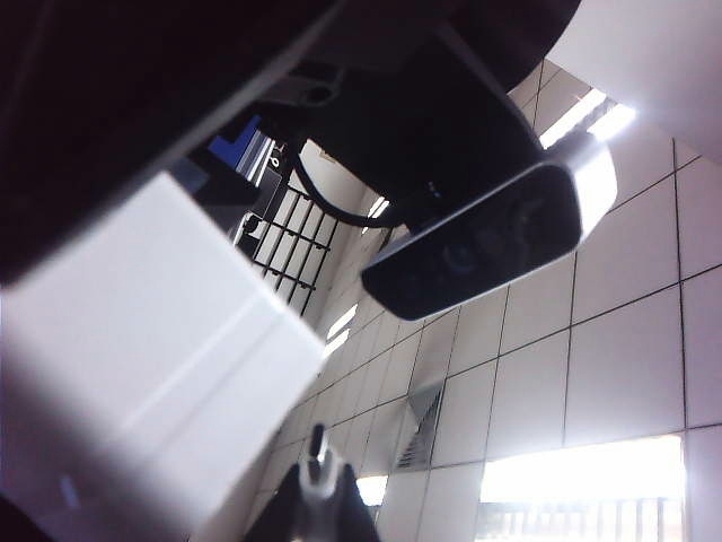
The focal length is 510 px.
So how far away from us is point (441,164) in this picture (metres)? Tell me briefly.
Its depth is about 0.14 m.
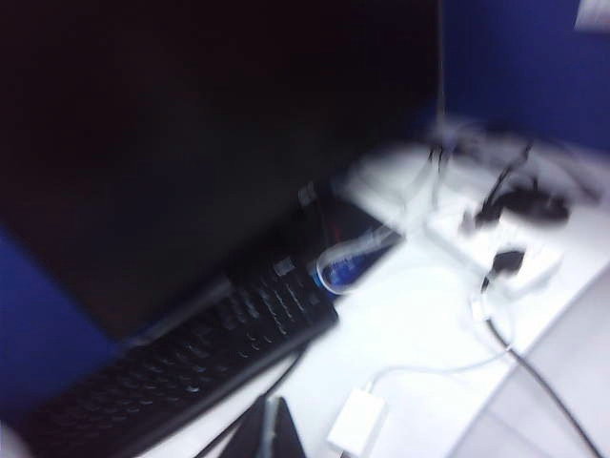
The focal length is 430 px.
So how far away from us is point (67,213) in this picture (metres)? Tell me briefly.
Its depth is about 0.40 m.
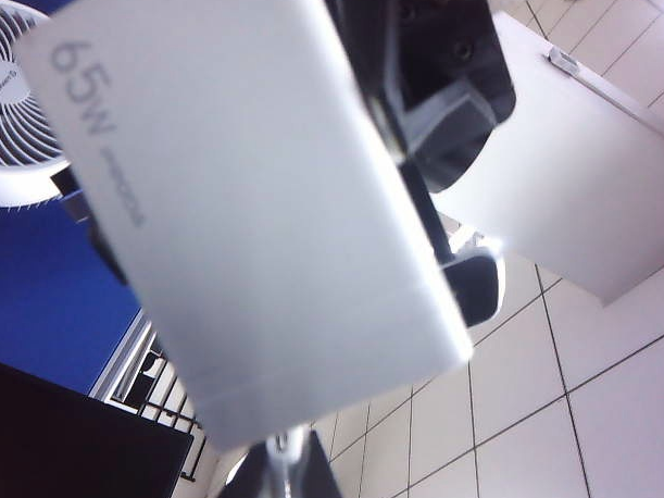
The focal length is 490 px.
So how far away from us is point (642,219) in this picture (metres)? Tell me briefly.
Its depth is about 1.58 m.
